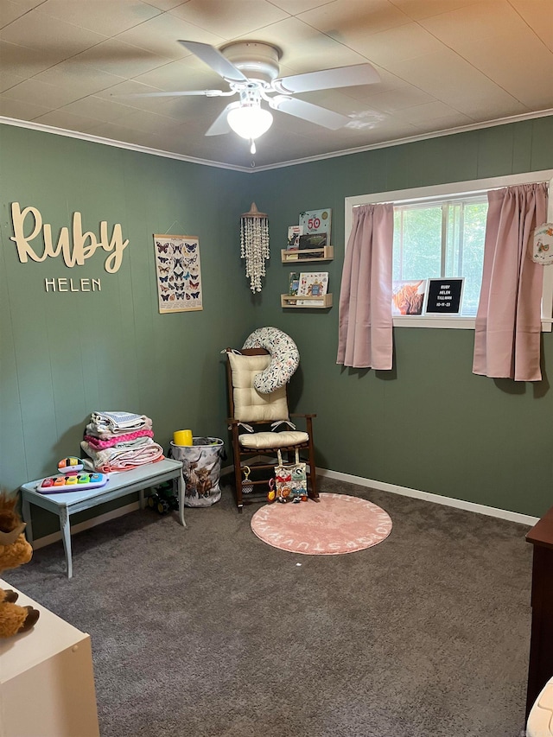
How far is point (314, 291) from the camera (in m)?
4.27
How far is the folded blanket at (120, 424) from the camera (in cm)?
348.4
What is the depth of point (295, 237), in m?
4.35
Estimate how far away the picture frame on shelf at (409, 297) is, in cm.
390.6
